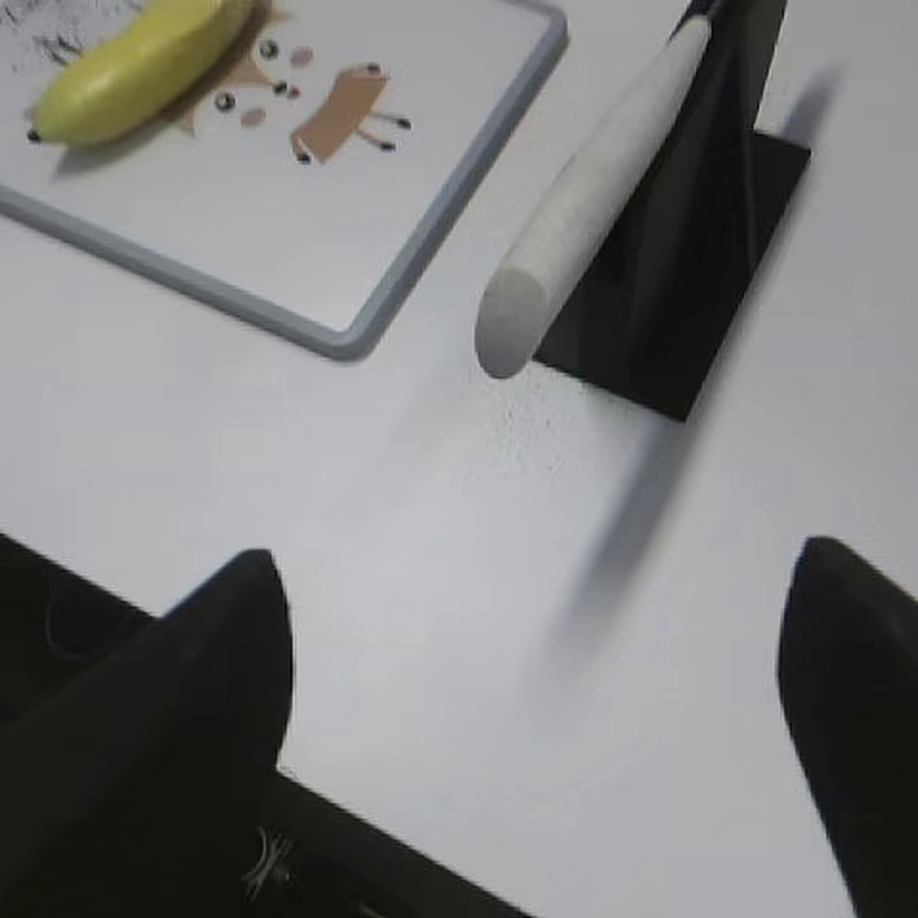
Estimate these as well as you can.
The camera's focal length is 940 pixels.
left/right shift for the banana - Left: 0.179m
lateral gap from the gripper to the black holder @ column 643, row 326 - Right: 0.045m
up-down alignment to the banana, tool frame - Up: 0.039m
the black holder distance to camera - 0.375m
